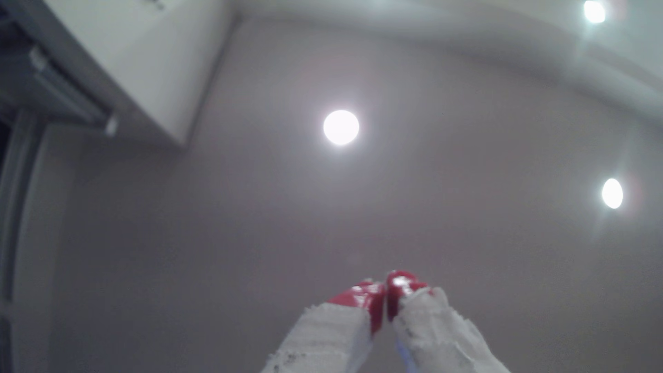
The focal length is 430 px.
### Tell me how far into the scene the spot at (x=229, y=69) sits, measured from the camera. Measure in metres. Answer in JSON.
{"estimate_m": 0.783}

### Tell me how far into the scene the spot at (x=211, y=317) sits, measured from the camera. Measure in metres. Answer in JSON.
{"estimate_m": 0.689}

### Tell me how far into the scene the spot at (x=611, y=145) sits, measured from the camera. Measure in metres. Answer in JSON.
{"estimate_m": 0.780}

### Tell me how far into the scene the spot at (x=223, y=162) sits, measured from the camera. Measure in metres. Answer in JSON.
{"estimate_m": 0.746}

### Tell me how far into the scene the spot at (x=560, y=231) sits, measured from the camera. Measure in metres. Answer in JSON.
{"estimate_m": 0.740}

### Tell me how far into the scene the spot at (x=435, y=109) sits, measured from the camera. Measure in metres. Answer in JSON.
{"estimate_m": 0.777}

